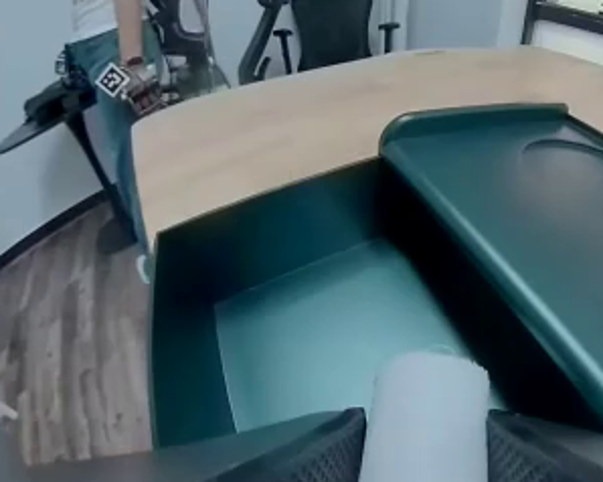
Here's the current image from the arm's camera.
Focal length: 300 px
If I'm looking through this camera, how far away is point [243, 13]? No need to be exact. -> 67 inches
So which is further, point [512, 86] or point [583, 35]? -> point [583, 35]
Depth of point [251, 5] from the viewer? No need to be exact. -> 66 inches
